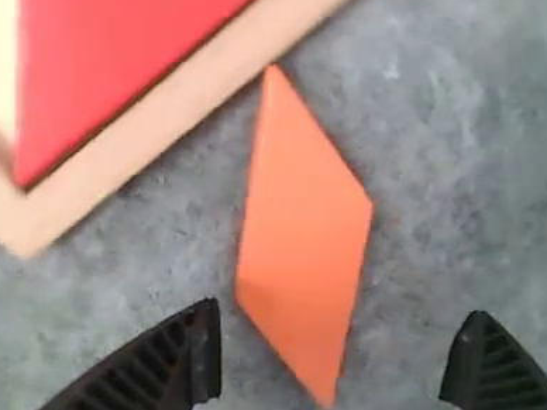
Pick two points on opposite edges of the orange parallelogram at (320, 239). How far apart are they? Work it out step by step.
Physical size: about 2.7 cm
Endpoints: (242, 229), (366, 245)
Size in pixels = sqrt((366 - 242)^2 + (245 - 229)^2) = 125 px
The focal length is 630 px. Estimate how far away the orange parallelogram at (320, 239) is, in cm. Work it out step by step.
Depth = focal length * physical size / size in pixels = 630 * 2.7 / 125 = 13.6 cm
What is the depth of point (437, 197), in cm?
14.3
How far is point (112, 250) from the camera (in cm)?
13.5
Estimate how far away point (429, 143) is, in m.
0.140
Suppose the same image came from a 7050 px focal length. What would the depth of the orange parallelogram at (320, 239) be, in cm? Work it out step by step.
Depth = focal length * physical size / size in pixels = 7050 * 2.7 / 125 = 152.3 cm
